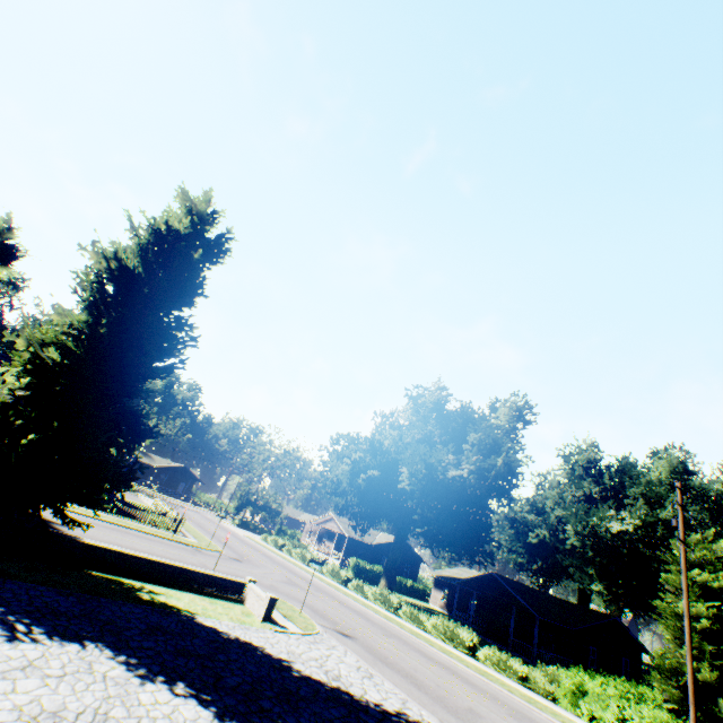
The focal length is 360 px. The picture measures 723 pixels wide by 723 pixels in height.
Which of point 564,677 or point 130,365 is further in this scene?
point 564,677

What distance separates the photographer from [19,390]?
1175 cm

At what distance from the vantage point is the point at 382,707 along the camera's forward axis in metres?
10.9

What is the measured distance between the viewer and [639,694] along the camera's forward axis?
74.2 feet

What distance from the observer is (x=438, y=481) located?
99.4 feet

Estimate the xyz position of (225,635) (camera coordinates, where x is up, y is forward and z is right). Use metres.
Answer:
(-9.25, 12.20, -4.60)

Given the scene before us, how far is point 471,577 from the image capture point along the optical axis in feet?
125

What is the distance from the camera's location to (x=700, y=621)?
24.6 m

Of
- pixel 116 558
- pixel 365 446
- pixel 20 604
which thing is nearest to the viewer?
pixel 20 604

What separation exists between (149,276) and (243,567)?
21116mm

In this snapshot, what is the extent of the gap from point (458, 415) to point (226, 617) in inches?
1221

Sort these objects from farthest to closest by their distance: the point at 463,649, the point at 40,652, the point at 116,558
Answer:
the point at 463,649 → the point at 116,558 → the point at 40,652

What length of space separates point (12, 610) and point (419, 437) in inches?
1360

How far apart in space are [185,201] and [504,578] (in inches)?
1629

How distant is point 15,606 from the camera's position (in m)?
9.10

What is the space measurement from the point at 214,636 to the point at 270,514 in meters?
57.8

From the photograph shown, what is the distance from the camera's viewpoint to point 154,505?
40.7m

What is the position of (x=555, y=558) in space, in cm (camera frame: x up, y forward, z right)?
(-2464, 4519, 2422)

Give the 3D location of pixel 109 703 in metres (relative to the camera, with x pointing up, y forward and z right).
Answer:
(-6.47, 6.85, -4.78)

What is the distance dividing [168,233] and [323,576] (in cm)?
3432

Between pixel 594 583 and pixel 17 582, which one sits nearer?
pixel 17 582

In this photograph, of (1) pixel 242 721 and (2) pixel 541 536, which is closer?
(1) pixel 242 721

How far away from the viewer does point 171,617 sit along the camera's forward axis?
39.5ft
